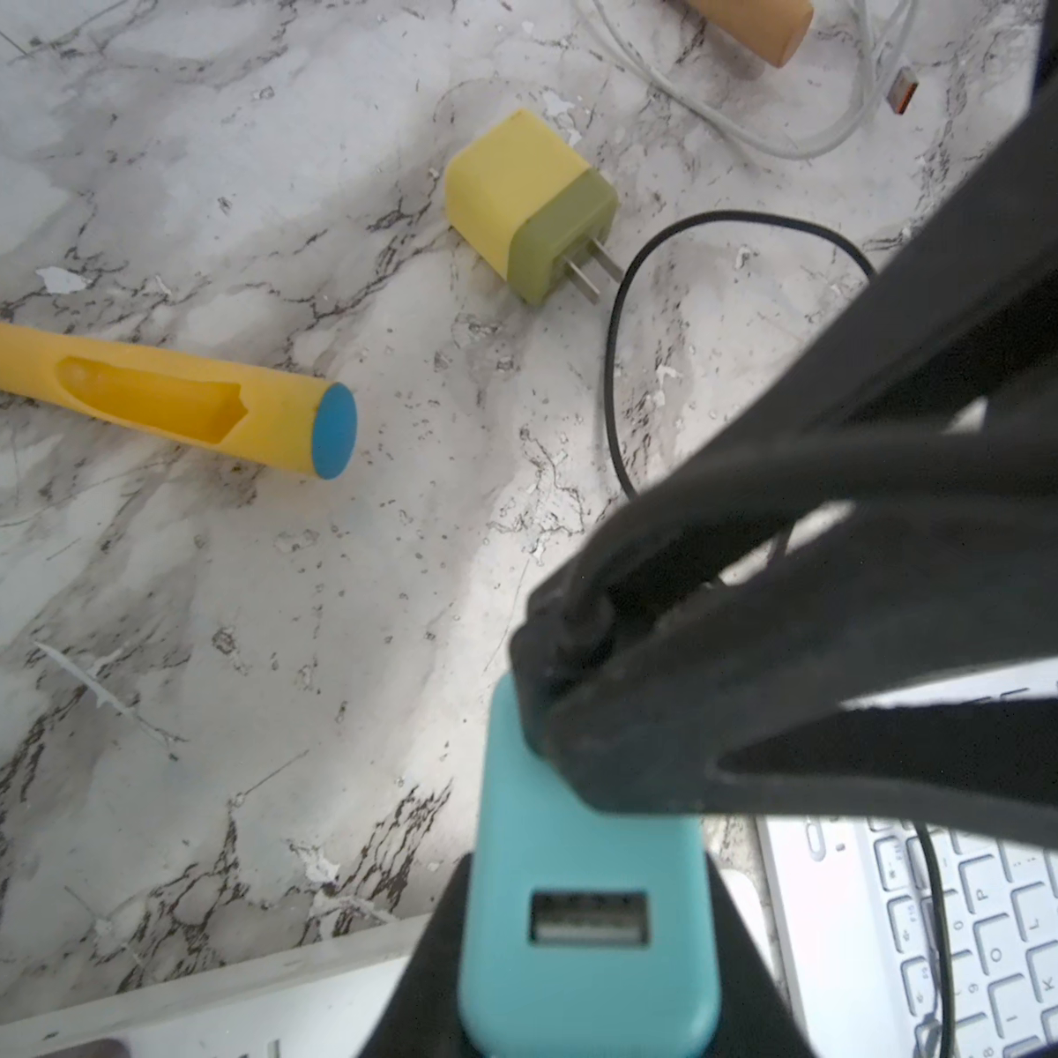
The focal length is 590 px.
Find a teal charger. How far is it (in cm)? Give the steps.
Location: (555, 890)
Edge pixels: (471, 866), (706, 866)
Size in pixels = 706 - 471 = 235 px
Real size ≈ 2.6 cm
Distance from the camera = focal length * real size / size in pixels = 590 * 2.6 / 235 = 6.5 cm
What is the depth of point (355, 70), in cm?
22.1
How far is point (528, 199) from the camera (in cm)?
19.3
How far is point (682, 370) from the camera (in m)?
0.222
